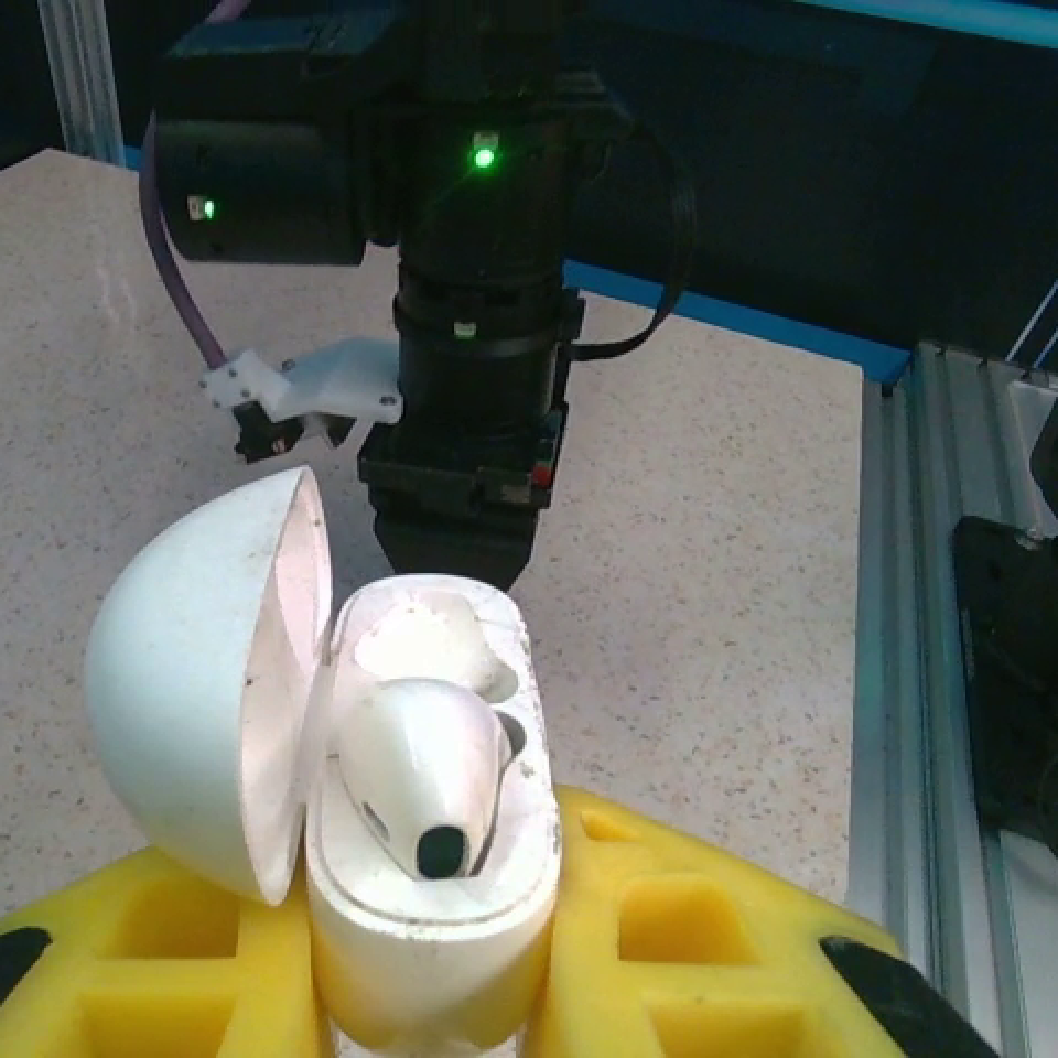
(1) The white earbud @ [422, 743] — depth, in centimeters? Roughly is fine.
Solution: About 6 centimeters
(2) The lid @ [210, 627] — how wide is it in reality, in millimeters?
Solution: About 18 millimeters
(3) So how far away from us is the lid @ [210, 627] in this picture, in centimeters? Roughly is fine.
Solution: About 6 centimeters
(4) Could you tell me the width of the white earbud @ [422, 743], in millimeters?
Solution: About 13 millimeters
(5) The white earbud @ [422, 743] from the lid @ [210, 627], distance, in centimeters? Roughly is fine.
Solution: About 2 centimeters
